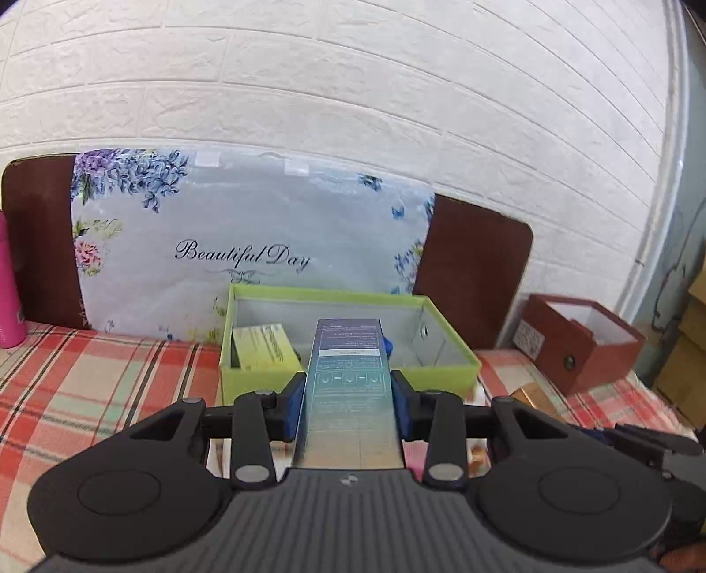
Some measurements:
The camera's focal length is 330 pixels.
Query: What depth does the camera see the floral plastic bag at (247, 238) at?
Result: 37.8 cm
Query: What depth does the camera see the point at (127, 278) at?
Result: 35.8 cm
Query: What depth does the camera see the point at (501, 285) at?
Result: 50.4 cm
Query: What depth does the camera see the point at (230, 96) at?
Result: 31.6 cm
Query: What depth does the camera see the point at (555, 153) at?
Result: 44.1 cm
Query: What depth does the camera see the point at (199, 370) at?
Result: 36.5 cm
